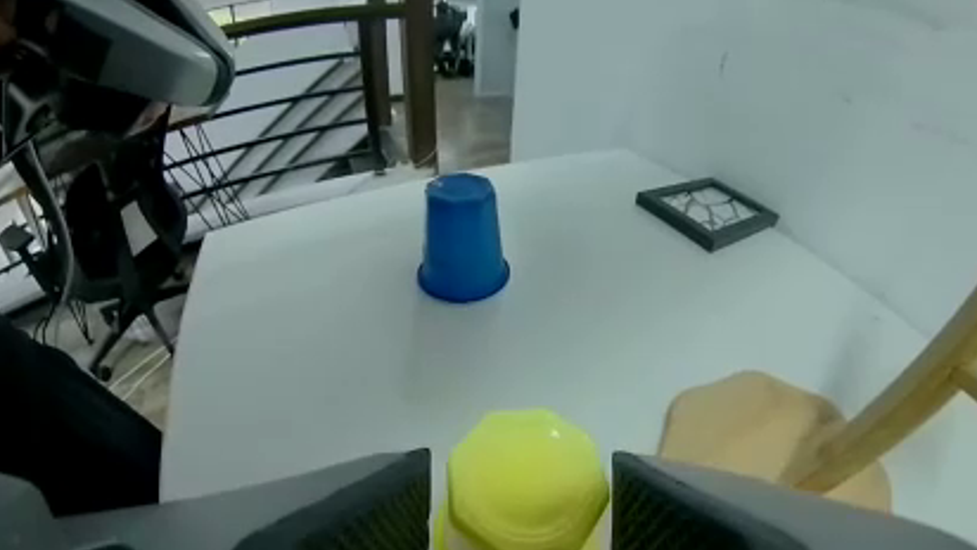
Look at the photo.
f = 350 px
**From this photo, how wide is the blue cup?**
5.2 cm.

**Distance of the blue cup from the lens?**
25.2 cm.

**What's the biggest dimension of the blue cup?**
9.2 cm.

